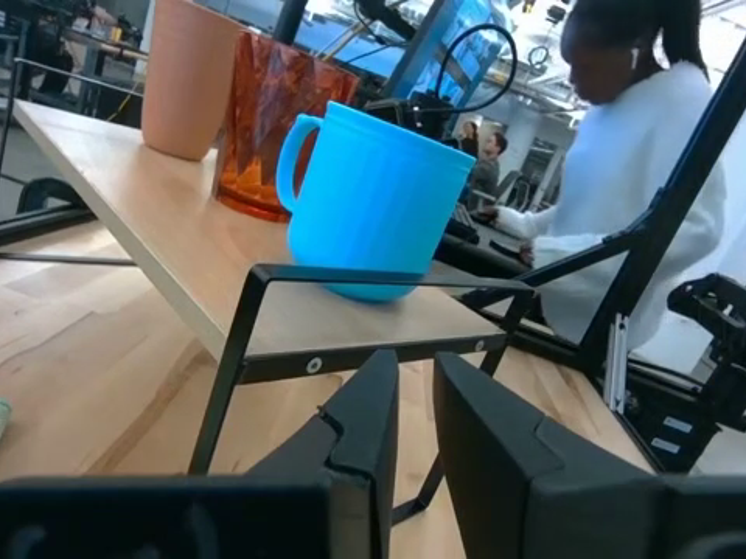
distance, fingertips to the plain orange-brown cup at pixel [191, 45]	395 mm
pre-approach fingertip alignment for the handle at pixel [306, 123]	50 mm left; 43 mm up
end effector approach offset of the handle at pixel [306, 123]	227 mm
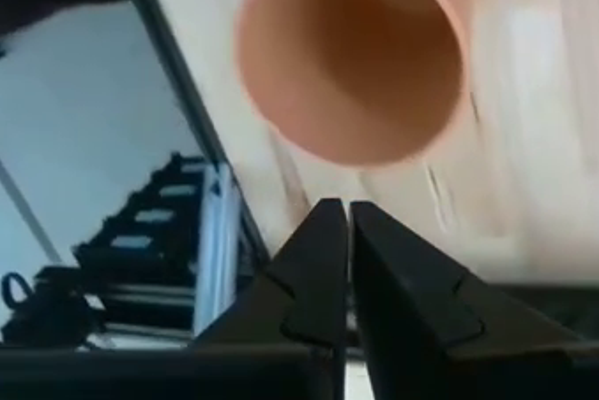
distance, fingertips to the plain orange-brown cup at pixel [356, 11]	192 mm
